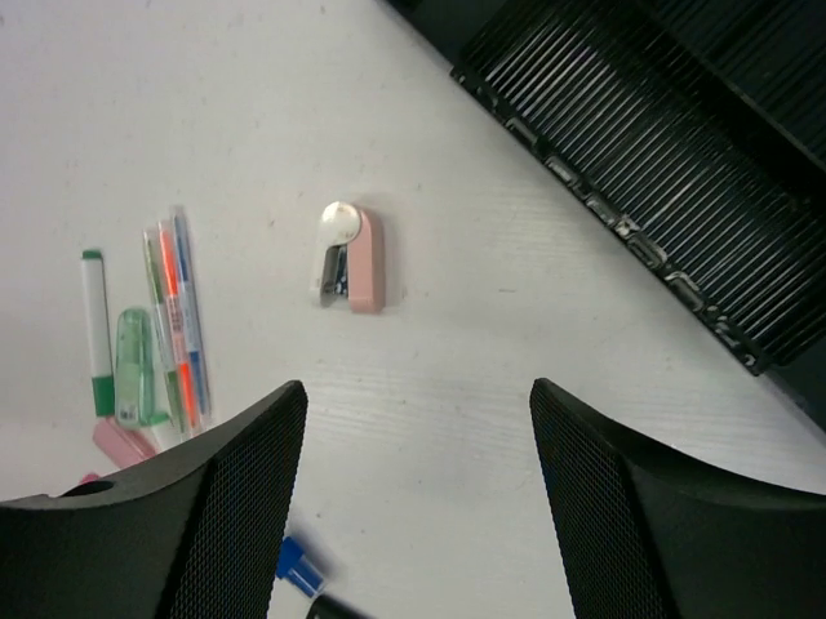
[request] Which side edge of the frame is the pink eraser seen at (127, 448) closest to: left or right?
[reply] left
[request] If the gripper's lateral error is its position minus the pink eraser's, with rightward positive in the camera view, is that error negative or positive?
[reply] positive
